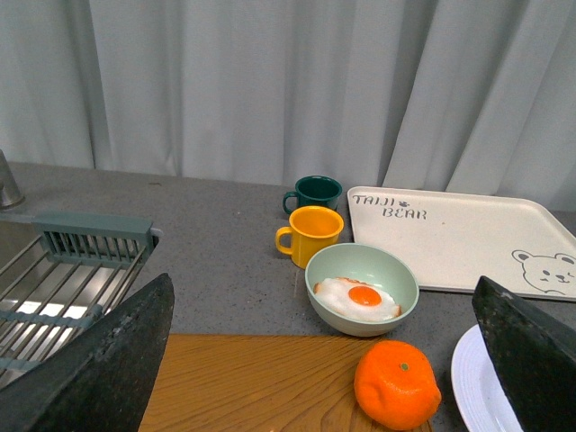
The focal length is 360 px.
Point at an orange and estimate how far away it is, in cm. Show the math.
Pixel: (397, 391)
Edges: (356, 398), (433, 372)
Size in the image = sqrt((433 - 356)^2 + (398 - 372)^2) = 81 px
Real size: about 7.1 cm
Depth = focal length * real size / size in the image = 360 * 7.1 / 81 = 31.6 cm
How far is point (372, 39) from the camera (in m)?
0.553
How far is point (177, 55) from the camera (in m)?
0.593
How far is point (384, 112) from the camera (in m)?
0.616
